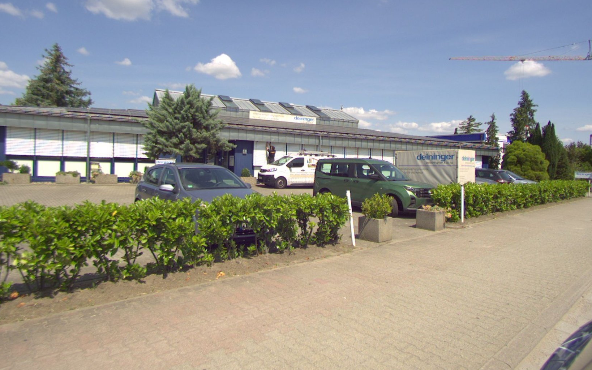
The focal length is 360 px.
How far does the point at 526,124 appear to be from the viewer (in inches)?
1268

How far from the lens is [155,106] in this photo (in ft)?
51.0

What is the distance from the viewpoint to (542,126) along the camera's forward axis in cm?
3139

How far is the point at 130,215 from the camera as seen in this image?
13.1 ft

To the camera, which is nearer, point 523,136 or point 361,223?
point 361,223

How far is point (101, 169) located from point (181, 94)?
6873mm

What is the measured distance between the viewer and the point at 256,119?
26256mm

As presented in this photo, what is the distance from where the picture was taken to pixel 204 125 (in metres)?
15.2

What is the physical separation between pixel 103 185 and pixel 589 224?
18293 mm

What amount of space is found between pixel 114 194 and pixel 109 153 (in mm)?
5512

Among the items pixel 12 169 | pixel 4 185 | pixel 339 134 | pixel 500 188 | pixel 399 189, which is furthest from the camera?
pixel 339 134

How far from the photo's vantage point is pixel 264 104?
3174cm

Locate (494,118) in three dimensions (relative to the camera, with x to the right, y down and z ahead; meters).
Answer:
(19.56, -6.33, 35.95)

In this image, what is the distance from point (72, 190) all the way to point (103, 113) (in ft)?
19.4

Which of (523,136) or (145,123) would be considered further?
(523,136)

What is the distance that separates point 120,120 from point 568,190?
75.4 feet

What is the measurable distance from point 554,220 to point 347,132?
50.8 feet

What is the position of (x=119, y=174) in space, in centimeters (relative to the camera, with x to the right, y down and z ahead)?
(-934, -52, 1863)

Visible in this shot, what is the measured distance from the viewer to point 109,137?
18148 millimetres

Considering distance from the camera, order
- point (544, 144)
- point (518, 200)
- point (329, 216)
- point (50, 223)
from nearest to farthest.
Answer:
point (50, 223), point (329, 216), point (518, 200), point (544, 144)

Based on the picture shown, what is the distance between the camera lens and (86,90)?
36.8m

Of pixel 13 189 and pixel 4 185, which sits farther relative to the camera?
pixel 4 185

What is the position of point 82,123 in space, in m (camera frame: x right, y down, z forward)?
(-10.57, -2.91, 17.25)
